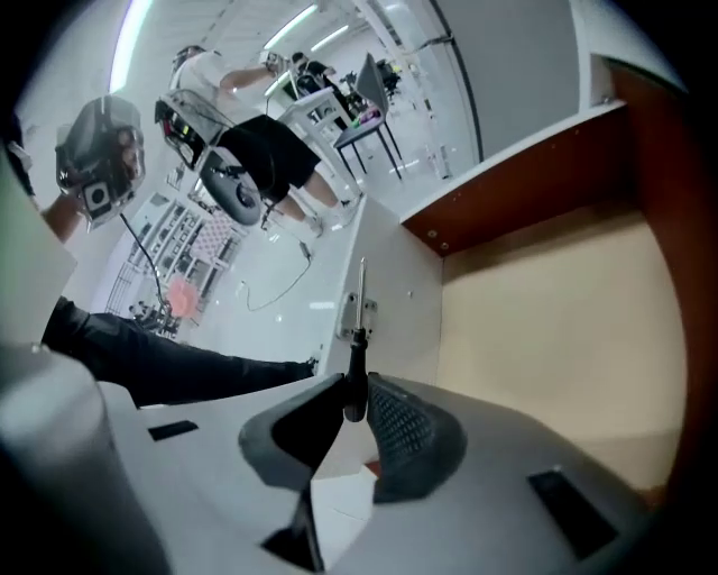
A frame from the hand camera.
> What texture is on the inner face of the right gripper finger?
a raised, bumpy grid
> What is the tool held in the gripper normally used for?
turning screws
> Estimate how far from the lens the surface at x=475, y=379 is. A rough figure will do. Reply in plain English.
16 cm.
> For this image, determine the depth of the screwdriver seen at x=355, y=377. A rough figure will do. Reply in plain English.
10 cm from the camera.
> The surface at x=487, y=325 vs the surface at x=359, y=188, which is nearer the lens? Reply in plain English.
The surface at x=487, y=325 sits closer.
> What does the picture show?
A gripper holds a screwdriver beside an open drawer or box with a pale base, while people work in a bright white room behind it.
